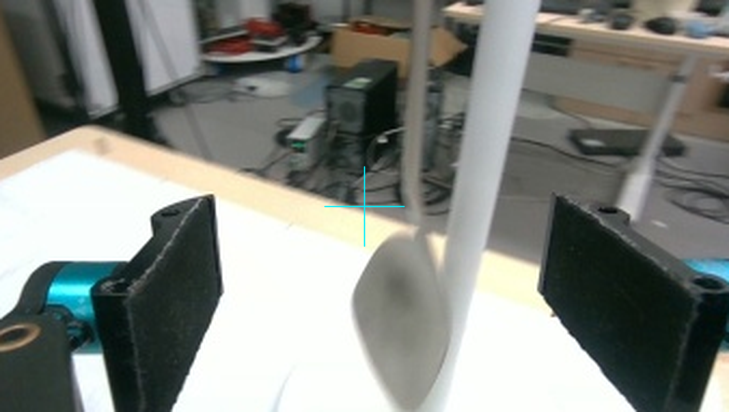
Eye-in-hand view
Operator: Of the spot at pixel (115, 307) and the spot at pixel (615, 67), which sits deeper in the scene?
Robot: The spot at pixel (615, 67).
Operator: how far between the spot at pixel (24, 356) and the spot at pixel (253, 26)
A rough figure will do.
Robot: 3.1 metres.
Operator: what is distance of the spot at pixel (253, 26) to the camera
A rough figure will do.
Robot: 2.9 metres.
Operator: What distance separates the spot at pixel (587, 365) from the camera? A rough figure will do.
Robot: 0.4 metres.
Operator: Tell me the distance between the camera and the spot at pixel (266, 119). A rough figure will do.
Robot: 2.4 metres.
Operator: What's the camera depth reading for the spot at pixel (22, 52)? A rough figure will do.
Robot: 2.0 metres.
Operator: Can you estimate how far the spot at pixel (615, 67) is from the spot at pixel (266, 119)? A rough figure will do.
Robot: 1.5 metres.
